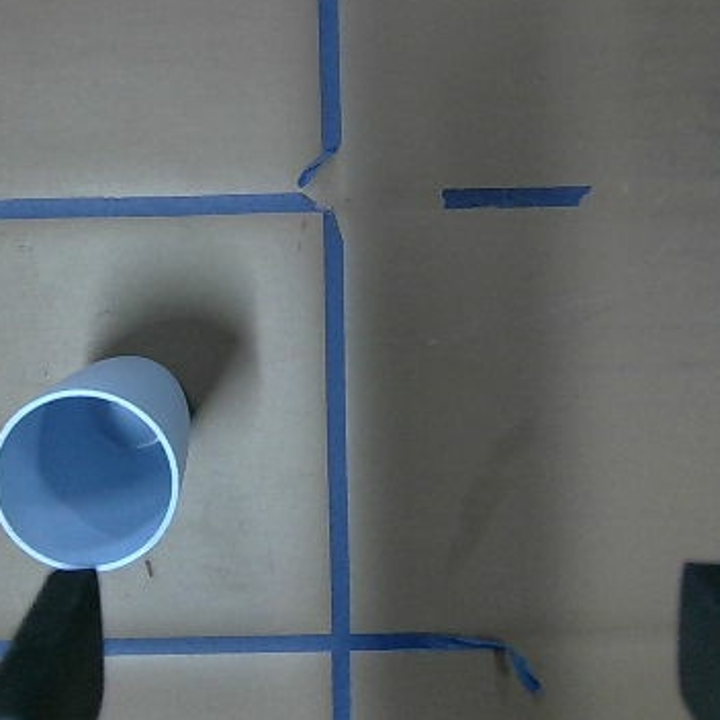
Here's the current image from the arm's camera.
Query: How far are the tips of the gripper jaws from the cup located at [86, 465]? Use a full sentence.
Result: From the end effector fingertips to the cup located at [86, 465] it is 34 cm.
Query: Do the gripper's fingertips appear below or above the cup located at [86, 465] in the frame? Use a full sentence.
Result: In the frame, the gripper's fingertips are below the cup located at [86, 465].
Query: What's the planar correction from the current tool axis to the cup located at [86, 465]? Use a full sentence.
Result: To center the cup located at [86, 465] on the tool axis, the gripper moves 13 cm left and 9 cm down.
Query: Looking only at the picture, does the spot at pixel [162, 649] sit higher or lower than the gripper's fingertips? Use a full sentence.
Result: In the picture, the spot at pixel [162, 649] appears lower than the gripper's fingertips.
